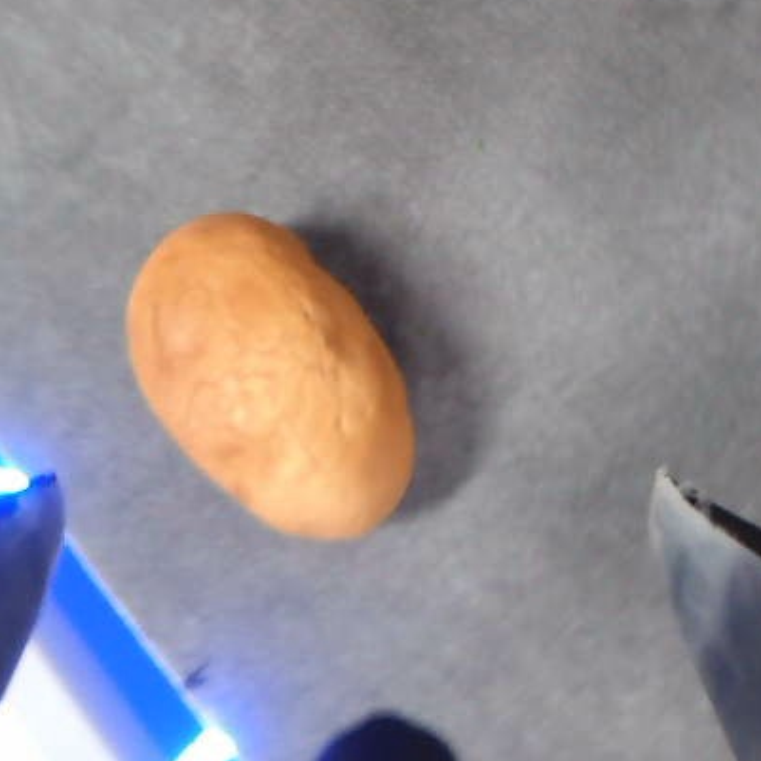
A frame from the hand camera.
Could you tell me how long the potato is in the real world? Answer in a sentence.
End to end, the potato spans about 9 centimeters.
Can I get the width of the potato? Answer in a sentence.
In reality, the potato is 6 centimeters wide.
what's the real distance the blue strip at (74, 631) to the potato at (264, 369)
Answer in a sentence.
The blue strip and the potato are 12 centimeters apart.
Can you tell how far the blue strip is from the camera? Answer in a sentence.
The scene depth at the blue strip is 8 centimeters.
